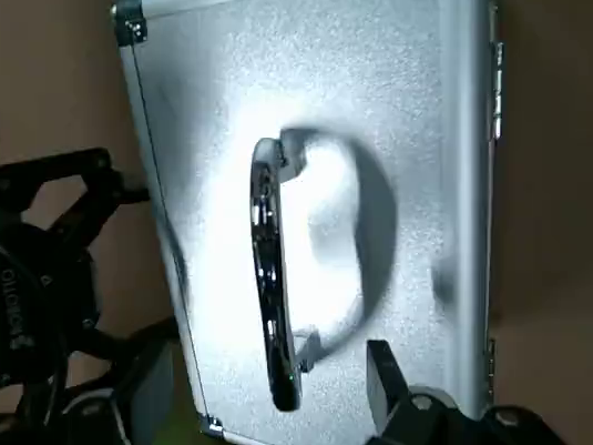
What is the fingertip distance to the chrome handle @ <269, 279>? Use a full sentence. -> The separation between the fingertips and the chrome handle @ <269, 279> measures 29 mm.
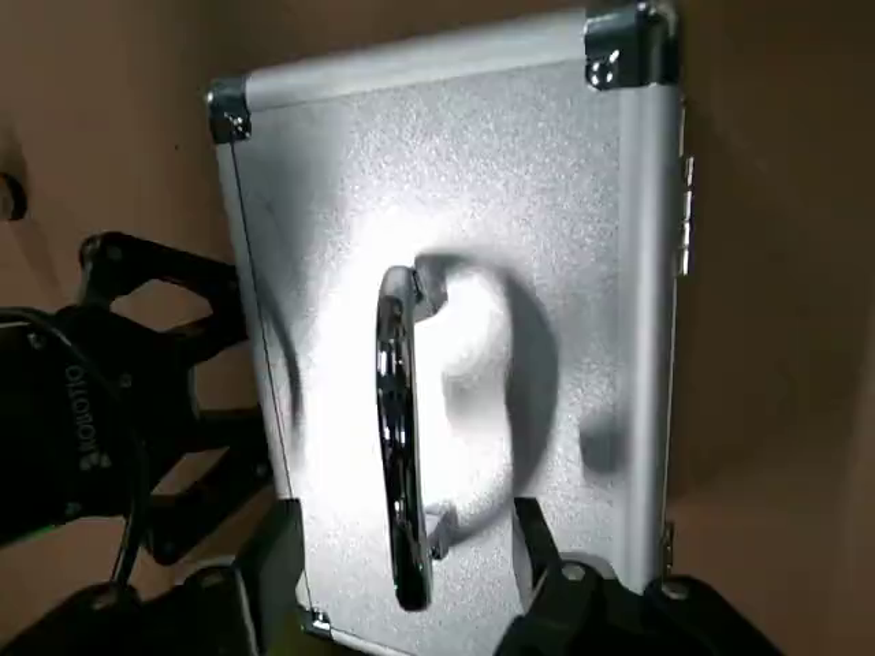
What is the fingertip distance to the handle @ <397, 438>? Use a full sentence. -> The separation between the fingertips and the handle @ <397, 438> measures 28 mm.
